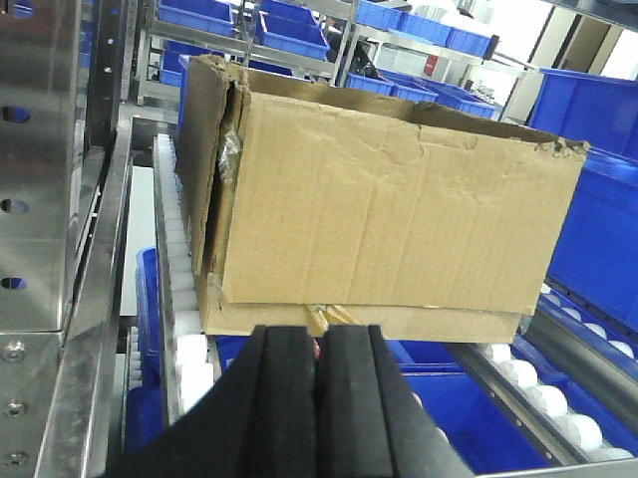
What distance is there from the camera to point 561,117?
38.15 inches

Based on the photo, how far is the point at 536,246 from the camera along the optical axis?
43.2 cm

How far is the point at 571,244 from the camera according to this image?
2.282 feet

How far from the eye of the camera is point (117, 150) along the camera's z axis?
0.793 meters

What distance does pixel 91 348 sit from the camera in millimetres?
301

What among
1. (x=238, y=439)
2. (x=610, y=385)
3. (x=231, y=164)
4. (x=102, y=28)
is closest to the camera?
(x=238, y=439)

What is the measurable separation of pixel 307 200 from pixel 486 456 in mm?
894

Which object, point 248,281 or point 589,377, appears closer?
point 248,281

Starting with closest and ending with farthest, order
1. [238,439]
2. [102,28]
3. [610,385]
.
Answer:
[238,439] → [610,385] → [102,28]

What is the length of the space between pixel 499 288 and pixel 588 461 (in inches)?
5.64

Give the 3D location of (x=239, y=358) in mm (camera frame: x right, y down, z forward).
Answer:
(-13, 28, 97)

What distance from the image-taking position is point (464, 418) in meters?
0.990

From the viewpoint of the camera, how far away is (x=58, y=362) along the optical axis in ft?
0.990

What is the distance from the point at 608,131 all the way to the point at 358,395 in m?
0.992

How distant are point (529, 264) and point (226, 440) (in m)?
0.420

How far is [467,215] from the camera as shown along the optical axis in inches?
15.76

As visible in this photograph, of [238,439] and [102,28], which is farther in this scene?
[102,28]

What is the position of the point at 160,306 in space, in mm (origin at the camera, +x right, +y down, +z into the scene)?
(-124, 76, 426)

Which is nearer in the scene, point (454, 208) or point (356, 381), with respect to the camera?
point (356, 381)

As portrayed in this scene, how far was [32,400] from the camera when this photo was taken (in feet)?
0.964

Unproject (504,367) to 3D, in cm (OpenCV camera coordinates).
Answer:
(17.4, 13.3, 43.8)

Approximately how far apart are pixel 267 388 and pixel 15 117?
0.231 m

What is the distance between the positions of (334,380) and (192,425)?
25mm
